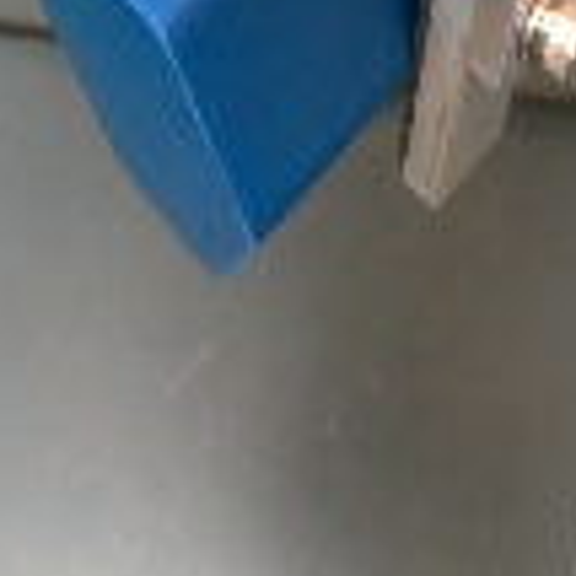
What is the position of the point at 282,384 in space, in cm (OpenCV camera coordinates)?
(-0.2, 2.2, 26.9)

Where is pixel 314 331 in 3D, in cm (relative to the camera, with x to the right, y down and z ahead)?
(0.9, 1.0, 27.6)

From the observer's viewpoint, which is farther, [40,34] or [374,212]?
[40,34]

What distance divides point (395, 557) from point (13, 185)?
0.162m

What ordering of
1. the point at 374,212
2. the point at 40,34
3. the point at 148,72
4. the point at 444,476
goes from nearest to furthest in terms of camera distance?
1. the point at 148,72
2. the point at 444,476
3. the point at 374,212
4. the point at 40,34

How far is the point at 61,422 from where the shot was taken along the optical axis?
0.870 ft

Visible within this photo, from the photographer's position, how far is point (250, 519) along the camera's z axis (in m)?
0.254

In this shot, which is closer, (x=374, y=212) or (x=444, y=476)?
(x=444, y=476)

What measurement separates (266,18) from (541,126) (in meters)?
0.216

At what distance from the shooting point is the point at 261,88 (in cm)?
11.7

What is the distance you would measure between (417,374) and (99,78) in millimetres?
160

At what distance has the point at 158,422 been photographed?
26.5cm

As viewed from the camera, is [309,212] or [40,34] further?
[40,34]

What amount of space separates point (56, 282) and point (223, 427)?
70mm

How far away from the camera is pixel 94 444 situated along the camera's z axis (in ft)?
0.862

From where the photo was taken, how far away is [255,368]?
27.2 centimetres

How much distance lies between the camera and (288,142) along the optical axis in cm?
12.5

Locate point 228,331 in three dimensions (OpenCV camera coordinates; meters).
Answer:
(-0.019, 0.010, 0.276)

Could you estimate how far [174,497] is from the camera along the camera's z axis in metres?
0.257

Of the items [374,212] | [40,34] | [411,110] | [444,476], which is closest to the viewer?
[411,110]

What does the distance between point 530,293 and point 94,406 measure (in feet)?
0.472

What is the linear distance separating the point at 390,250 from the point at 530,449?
66 mm

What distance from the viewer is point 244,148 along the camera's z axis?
119 mm
